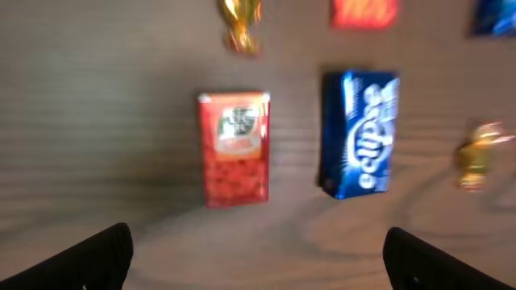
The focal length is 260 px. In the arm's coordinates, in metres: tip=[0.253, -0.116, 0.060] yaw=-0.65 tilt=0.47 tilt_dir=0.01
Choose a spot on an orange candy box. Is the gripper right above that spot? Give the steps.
Orange candy box: pixel (235, 148)
Where the gripper would land: (220, 188)
Offset right in the image ≈ 0.009 m
Offset up in the image ≈ 0.024 m
Image right, in the arm's axes = (cos(yaw), sin(yaw)) = (cos(-0.65), sin(-0.65)) = (0.796, -0.605)
Image up, in the arm's axes = (-sin(yaw), cos(yaw)) = (0.605, 0.796)
Move = offset right * image right + offset up * image up = 0.009 * (0.796, -0.605) + 0.024 * (0.605, 0.796) = (0.022, 0.014) m
Target = tip + move = (0.253, -0.116) + (0.022, 0.014) = (0.275, -0.102) m
Length of the move = sqrt(0.022^2 + 0.014^2) = 0.026 m
Lined up (within 0.02 m)? 0.026 >= 0.02, so no
